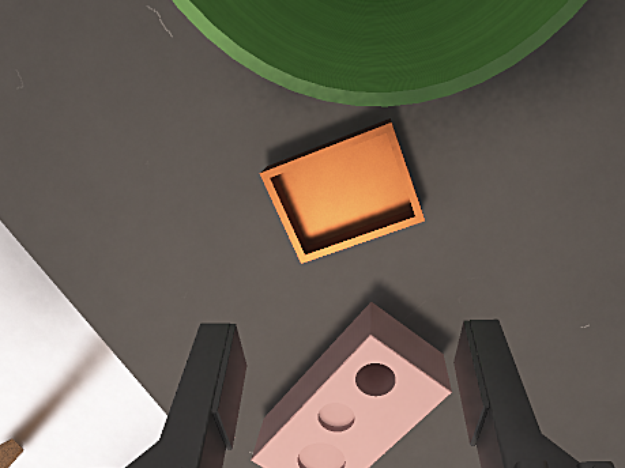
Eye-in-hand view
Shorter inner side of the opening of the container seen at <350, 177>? 2 inches.
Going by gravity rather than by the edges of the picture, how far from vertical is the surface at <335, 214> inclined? 90°.
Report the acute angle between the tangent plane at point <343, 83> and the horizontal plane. 68°.
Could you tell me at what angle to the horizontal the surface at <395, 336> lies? 90°.
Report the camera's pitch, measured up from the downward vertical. 21°.
